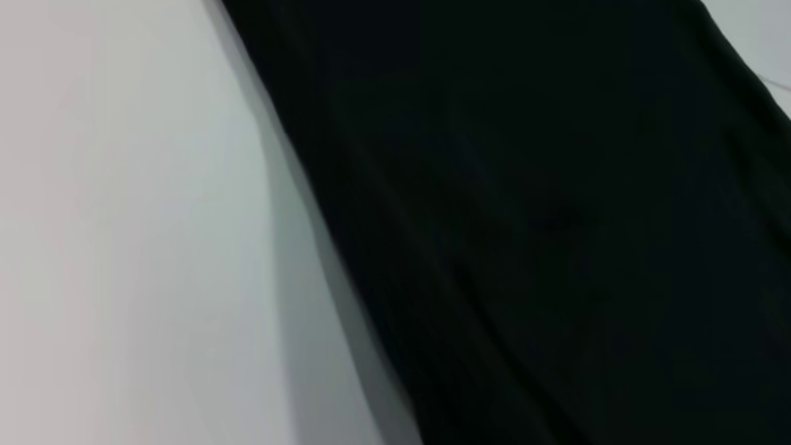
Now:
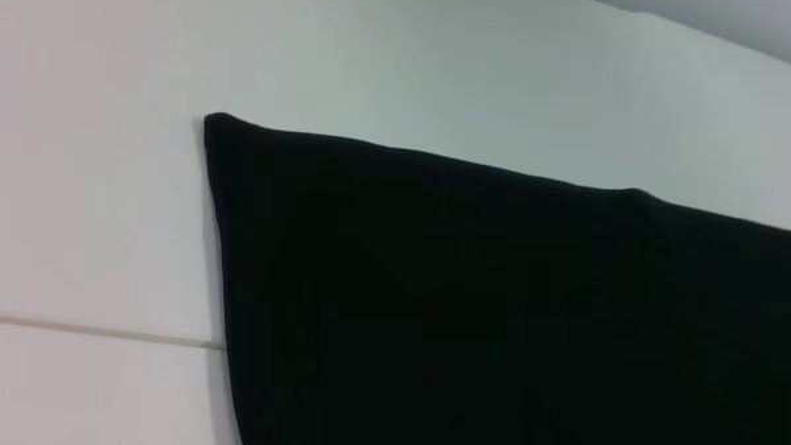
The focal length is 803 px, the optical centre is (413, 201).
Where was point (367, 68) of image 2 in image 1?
out of view
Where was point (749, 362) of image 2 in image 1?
out of view
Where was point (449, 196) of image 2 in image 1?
out of view
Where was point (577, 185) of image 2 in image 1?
out of view
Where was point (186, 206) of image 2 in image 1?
out of view
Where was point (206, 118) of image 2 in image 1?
out of view
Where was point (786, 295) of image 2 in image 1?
out of view
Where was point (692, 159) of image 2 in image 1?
out of view
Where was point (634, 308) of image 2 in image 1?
out of view
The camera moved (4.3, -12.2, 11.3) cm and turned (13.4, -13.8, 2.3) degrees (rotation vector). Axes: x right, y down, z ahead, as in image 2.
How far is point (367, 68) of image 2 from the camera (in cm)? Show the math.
Same point in image 1: out of view, so can't triangulate
Depth ≈ 52.4 cm
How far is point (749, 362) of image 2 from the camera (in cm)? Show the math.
Same point in image 1: out of view, so can't triangulate
Depth ≈ 42.4 cm
